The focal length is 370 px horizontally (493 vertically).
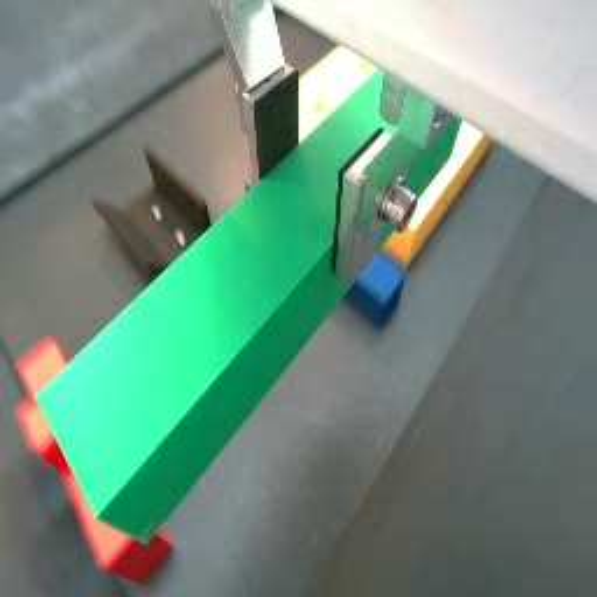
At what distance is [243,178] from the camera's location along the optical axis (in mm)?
501

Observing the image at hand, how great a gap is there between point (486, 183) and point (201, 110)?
42.7cm

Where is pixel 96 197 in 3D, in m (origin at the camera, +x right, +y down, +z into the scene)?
(-0.269, -0.105, 0.498)

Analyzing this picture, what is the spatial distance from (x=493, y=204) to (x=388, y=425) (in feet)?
0.887

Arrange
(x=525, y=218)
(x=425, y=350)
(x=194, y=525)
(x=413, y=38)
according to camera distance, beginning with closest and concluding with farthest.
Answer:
(x=413, y=38), (x=194, y=525), (x=425, y=350), (x=525, y=218)

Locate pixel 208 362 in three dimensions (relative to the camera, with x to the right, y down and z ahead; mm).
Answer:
(-24, 14, 106)

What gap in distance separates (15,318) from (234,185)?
28.5cm

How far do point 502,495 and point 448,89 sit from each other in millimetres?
225

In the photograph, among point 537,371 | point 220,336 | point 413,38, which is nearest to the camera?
point 413,38

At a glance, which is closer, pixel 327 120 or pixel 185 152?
pixel 327 120

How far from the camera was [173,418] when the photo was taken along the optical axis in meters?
0.098

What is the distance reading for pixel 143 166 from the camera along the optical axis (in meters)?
0.523

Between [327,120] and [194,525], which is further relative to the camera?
[194,525]

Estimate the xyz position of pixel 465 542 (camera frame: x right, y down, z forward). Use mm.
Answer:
(105, 111, 219)

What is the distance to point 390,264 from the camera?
371mm

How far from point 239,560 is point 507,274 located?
1.105ft

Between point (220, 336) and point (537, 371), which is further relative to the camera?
point (537, 371)

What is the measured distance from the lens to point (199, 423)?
10.5 cm

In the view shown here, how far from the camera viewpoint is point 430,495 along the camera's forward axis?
0.257 m

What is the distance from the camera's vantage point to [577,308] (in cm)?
28.4

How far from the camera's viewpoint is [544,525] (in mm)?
196

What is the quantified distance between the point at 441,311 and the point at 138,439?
0.356 m

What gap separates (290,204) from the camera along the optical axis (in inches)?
5.23
